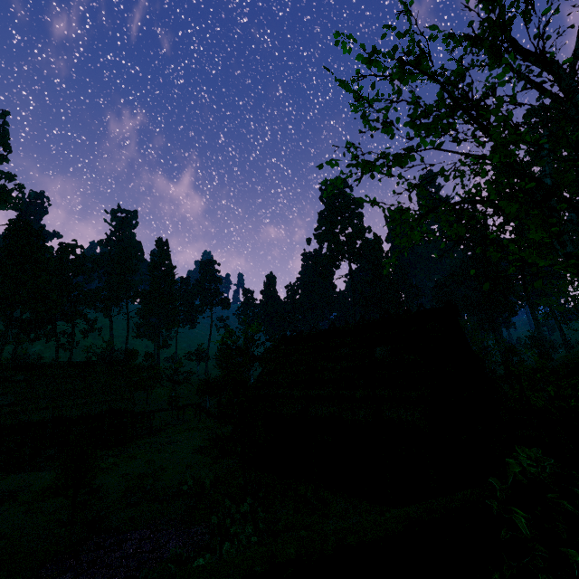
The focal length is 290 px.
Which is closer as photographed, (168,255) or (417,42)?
(417,42)

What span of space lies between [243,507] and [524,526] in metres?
14.3

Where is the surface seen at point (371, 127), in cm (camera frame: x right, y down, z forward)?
(221, -438, 781)

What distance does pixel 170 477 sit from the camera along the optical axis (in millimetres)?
18156

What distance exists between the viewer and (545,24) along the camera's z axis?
7.13m

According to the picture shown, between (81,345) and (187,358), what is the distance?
37.4m

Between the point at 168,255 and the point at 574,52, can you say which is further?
the point at 168,255

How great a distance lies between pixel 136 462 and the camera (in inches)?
808

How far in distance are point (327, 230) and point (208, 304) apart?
37.3 metres

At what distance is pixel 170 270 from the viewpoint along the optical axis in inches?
2687

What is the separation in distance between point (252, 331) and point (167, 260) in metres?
34.3

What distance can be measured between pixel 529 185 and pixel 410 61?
510 cm

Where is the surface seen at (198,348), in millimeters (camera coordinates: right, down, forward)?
(-20885, 13612, 66500)

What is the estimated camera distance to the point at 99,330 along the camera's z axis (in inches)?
2256

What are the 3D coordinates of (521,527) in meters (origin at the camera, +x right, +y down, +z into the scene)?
(1.16, 1.19, 1.45)

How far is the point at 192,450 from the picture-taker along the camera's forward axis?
2231 centimetres

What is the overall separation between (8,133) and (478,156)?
8655cm

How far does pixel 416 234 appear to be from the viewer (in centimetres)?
974

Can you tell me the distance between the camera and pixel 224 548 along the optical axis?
974cm

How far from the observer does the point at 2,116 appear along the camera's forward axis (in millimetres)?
58938
